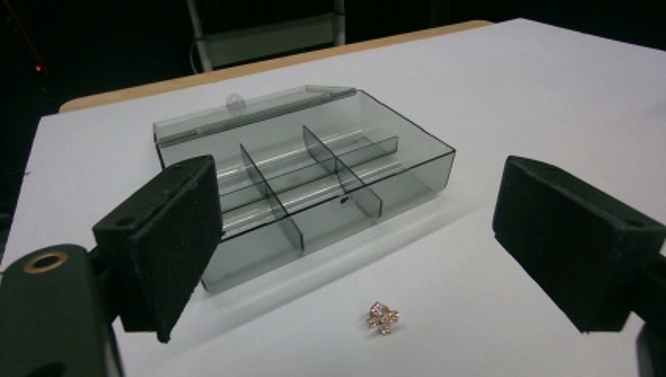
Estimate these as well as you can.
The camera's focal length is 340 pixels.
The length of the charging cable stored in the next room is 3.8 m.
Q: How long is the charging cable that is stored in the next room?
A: The charging cable is 3.8 m long.
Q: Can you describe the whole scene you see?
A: An open, see-through box with divided compartments sits on a white tabletop, with a small, shiny gold-coloured trinket lying in front of it. My two dark gripper fingers are on either side of the view. The background behind the table is mostly dark.
Q: Any idea how far point (586,150) is from point (264,193), in inches? Round it. Just the number.
A: 12
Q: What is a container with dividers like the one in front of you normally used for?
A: Sorting and storing small items.
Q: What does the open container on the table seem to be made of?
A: It seems to be made of clear, slightly grey plastic.
Q: How far is point (5,120) from point (553,87), in inches? Round it. Just the number.
A: 71
Q: is point (586,150) further away than 5.6 inches from cam
A: Yep.
Q: What is the Euclidean distance between the small gold trinket at (384,318) and point (417,233), in inches? Round it. Just the number.
A: 3
